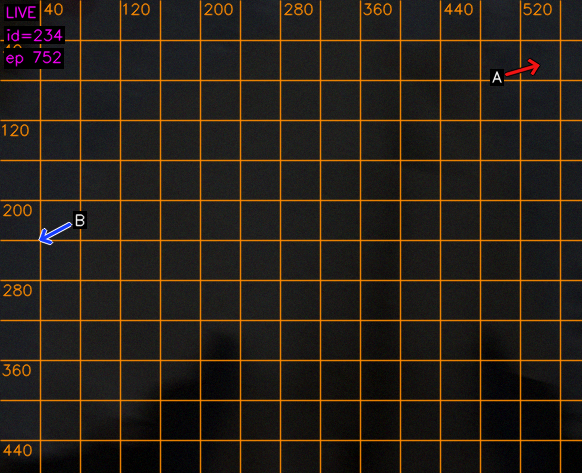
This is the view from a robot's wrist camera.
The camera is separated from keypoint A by 0.197 m.
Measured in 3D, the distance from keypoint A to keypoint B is 0.540 m.
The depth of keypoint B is 0.515 m.
